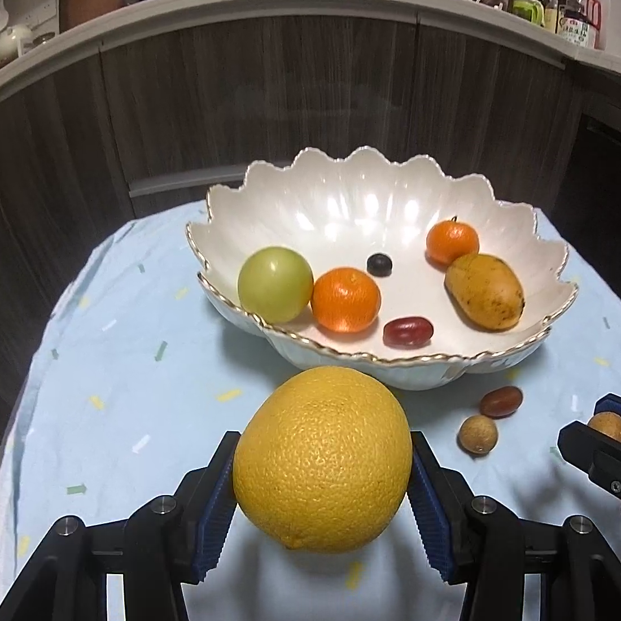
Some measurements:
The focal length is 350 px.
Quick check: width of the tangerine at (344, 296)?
Looks like 4.4 centimeters.
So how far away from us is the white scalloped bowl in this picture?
About 32.2 centimeters.
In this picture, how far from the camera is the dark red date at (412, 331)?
Roughly 21.6 centimeters from the viewpoint.
